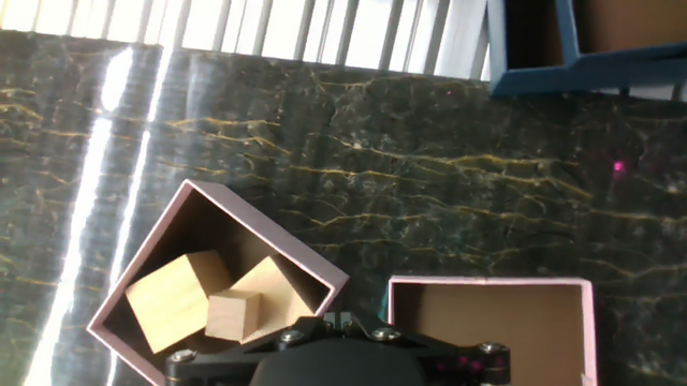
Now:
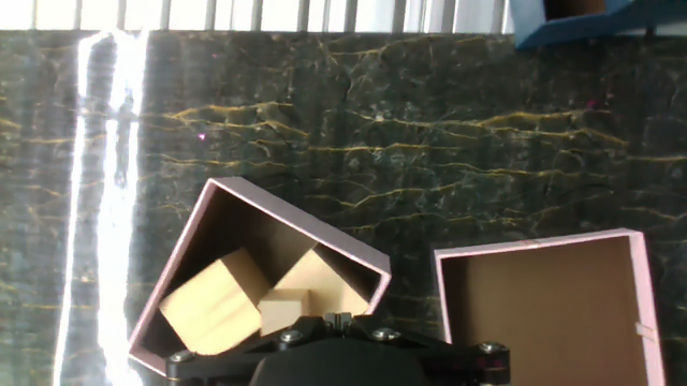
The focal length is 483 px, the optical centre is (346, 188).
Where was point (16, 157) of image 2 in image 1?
[34, 144]
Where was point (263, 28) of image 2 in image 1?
[263, 54]
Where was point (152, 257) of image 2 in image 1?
[135, 250]
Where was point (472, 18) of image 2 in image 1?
[453, 64]
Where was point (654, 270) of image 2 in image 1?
[609, 326]
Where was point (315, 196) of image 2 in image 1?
[288, 211]
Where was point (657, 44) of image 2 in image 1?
[629, 104]
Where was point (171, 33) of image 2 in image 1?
[182, 50]
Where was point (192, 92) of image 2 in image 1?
[193, 104]
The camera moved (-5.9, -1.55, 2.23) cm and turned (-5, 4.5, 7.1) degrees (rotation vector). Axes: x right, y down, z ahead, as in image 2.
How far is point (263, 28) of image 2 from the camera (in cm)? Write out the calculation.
Same point in image 1: (263, 54)
Lens distortion: small
Corrected for the turn = (263, 54) rotated by (5, -4.5, -7.1) degrees = (201, 19)
Shift in x = 201 - 263 = -62 px
Pixels from centre = 201 - 346 = -145 px
Depth = (focal length * move right - pixels from centre * move ahead) / shift = (483 * (-5.9) - (-145) * 2.23) / (-62) = (-2849.7 - (-323.35)) / (-62) = -2526.35 / (-62) = 40.7 cm
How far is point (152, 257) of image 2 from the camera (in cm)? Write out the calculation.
Same point in image 1: (135, 250)
Lens distortion: small
Corrected for the turn = (135, 250) rotated by (5, -4.5, -7.1) degrees = (98, 238)
Shift in x = 98 - 152 = -54 px
Pixels from centre = 98 - 346 = -248 px
Depth = (focal length * move right - pixels from centre * move ahead) / shift = (483 * (-5.9) - (-248) * 2.23) / (-54) = (-2849.7 - (-553.04)) / (-54) = -2296.66 / (-54) = 42.5 cm
